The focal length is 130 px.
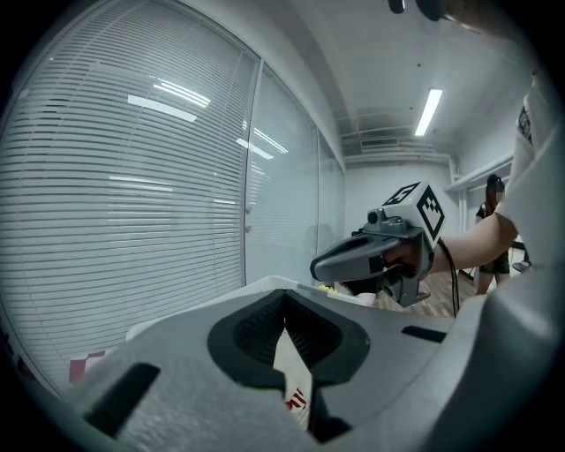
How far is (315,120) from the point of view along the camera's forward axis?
1.450 m

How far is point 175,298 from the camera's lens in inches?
16.19

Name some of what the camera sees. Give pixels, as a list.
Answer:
- cloth [290,372]

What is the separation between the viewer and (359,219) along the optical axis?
3265 millimetres

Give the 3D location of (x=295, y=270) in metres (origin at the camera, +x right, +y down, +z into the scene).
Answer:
(0.111, 0.415, 1.186)

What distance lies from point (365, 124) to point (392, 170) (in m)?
1.425

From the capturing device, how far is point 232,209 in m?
0.642

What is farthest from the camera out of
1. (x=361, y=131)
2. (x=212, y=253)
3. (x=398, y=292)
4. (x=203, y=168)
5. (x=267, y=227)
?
(x=361, y=131)

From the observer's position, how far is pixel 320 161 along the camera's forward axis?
1.632 metres

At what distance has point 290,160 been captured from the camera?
3.456 feet

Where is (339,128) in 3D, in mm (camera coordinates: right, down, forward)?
(1366, -2368, 2681)

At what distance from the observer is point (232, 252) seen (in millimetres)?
651

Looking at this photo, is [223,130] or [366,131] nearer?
[223,130]

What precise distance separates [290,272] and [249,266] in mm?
492

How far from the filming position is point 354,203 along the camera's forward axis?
333.4 cm

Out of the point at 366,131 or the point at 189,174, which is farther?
the point at 366,131

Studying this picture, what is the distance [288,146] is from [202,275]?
1089 mm

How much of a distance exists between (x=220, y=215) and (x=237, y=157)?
0.319 m
